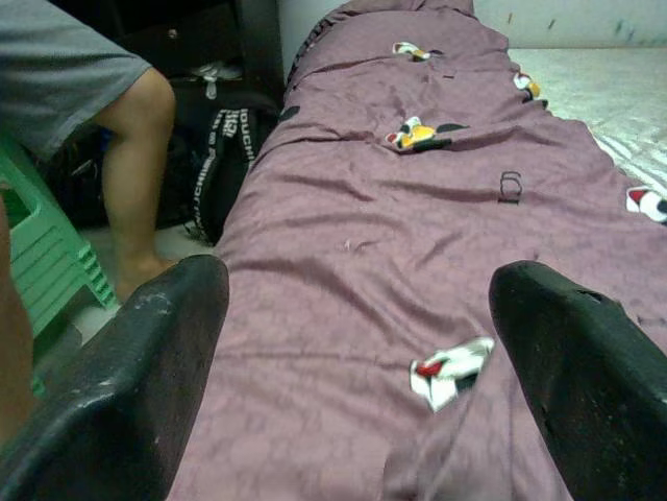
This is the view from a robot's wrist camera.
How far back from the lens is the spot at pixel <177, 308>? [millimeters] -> Depth: 73 mm.
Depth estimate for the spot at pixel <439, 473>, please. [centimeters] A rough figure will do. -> About 16 cm.
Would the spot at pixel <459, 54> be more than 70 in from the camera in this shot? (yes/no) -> no
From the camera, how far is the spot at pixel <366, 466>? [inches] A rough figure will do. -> It's roughly 9 in from the lens.
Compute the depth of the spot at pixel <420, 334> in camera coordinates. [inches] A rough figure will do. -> I'd estimate 12 in.
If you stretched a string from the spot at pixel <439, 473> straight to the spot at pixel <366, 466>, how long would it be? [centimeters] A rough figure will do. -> Roughly 8 cm in a straight line.
